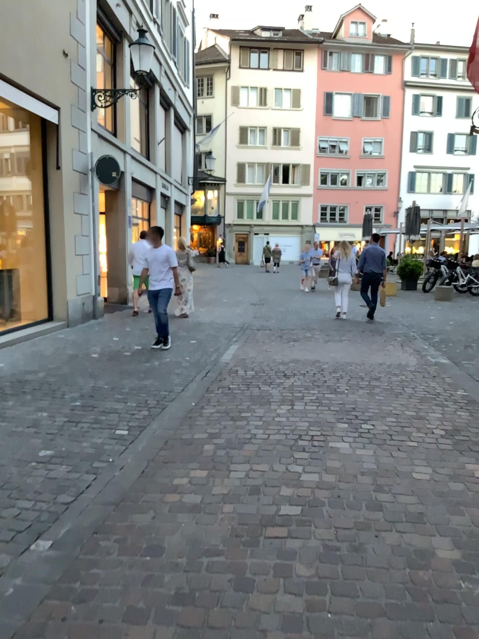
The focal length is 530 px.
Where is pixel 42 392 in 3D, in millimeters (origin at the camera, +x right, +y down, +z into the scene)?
(-1825, 739, 4973)

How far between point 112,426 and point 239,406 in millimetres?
1130

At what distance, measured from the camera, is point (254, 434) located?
13.0 ft

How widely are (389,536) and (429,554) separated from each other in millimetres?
199

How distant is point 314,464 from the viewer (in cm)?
339

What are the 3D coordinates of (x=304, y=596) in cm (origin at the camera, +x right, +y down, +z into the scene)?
(26, 110, 207)

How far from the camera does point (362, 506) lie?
9.23 feet

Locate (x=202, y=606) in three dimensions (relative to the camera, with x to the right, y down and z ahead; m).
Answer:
(-0.14, 1.12, 2.04)

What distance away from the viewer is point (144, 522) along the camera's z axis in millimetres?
2686

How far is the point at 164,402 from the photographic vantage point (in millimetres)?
4832

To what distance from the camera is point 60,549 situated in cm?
246

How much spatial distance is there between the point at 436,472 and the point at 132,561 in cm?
192

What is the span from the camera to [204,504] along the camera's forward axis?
286 cm

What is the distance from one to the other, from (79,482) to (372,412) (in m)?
2.44

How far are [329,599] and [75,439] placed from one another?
7.76ft

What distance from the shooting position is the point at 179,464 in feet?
11.2

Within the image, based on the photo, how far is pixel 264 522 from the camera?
2.65 meters
